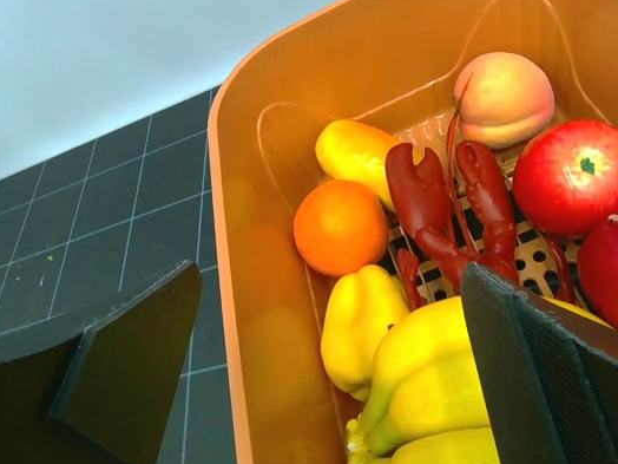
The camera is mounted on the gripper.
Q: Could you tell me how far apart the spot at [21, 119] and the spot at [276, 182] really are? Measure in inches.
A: 21.6 in
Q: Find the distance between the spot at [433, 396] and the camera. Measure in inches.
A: 8.2 in
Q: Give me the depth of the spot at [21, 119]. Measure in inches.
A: 28.5 in
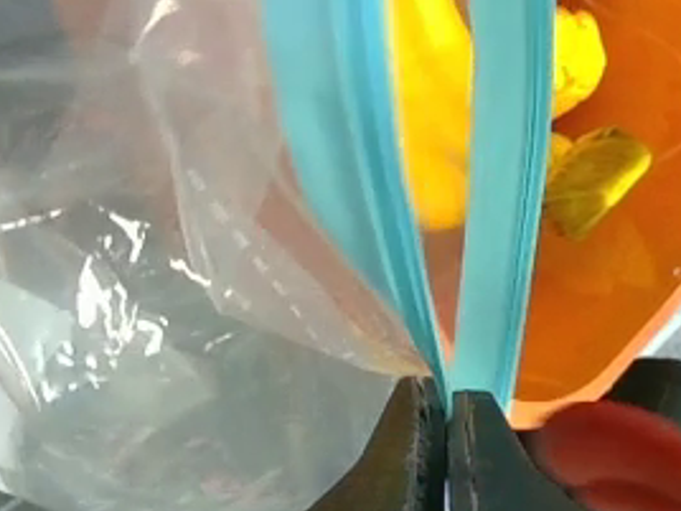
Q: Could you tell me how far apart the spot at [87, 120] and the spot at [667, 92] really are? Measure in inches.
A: 11.1 in
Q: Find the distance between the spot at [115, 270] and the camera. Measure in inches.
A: 12.2 in
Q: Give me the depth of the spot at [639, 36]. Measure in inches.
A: 18.4 in
